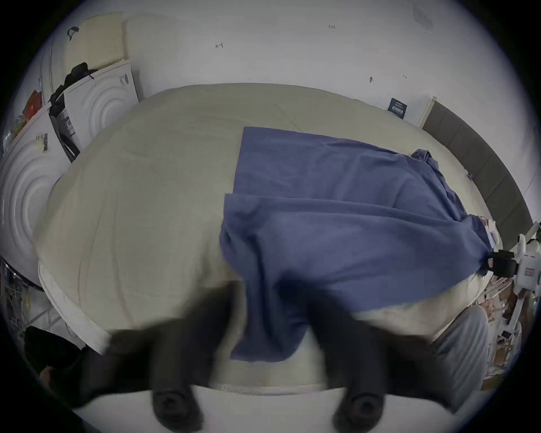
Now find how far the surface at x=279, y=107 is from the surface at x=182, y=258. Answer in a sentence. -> The 3D distance between the surface at x=182, y=258 and the surface at x=279, y=107 comes to 0.468 m.
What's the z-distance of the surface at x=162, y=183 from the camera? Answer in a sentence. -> Looking through the camera, the surface at x=162, y=183 is about 0.204 m away.
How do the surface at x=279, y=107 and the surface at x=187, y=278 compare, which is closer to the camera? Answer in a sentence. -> The nearer to the camera, of the surface at x=279, y=107 and the surface at x=187, y=278, is the surface at x=187, y=278.
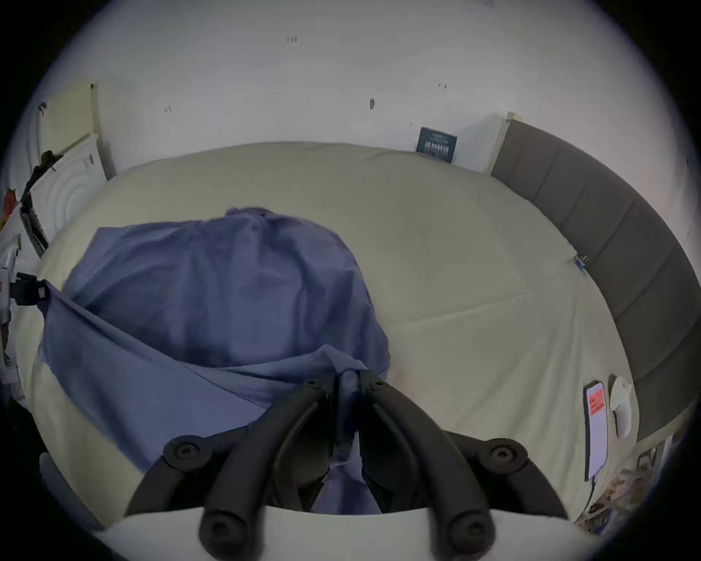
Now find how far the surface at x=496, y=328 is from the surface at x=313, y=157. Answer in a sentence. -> The 3D distance between the surface at x=313, y=157 and the surface at x=496, y=328 comes to 0.597 m.
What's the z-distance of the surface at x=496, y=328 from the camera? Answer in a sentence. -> Looking through the camera, the surface at x=496, y=328 is about 0.203 m away.
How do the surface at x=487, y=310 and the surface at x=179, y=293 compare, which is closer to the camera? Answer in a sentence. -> The nearer to the camera, of the surface at x=487, y=310 and the surface at x=179, y=293, is the surface at x=179, y=293.
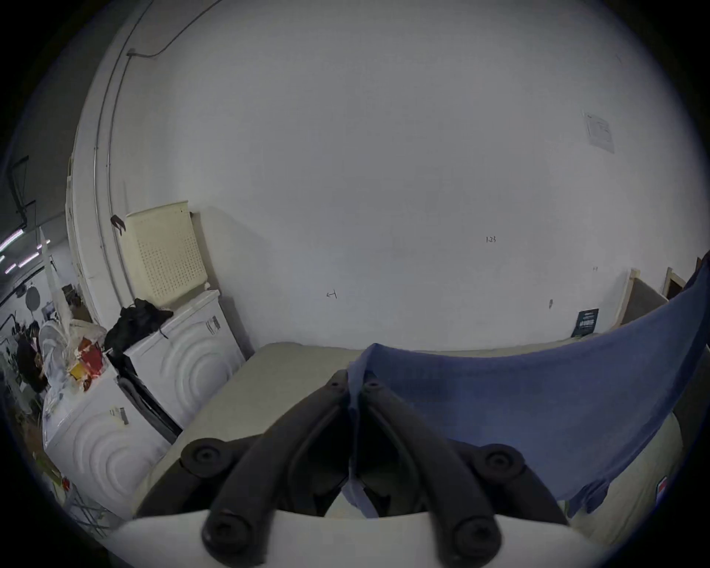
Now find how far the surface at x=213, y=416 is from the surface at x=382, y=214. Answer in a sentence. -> The 3D distance between the surface at x=382, y=214 and the surface at x=213, y=416 comes to 1.002 m.
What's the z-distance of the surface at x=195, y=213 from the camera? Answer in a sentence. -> Looking through the camera, the surface at x=195, y=213 is about 0.903 m away.
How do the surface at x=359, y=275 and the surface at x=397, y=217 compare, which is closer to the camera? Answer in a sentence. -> The nearer to the camera, of the surface at x=359, y=275 and the surface at x=397, y=217, is the surface at x=397, y=217.
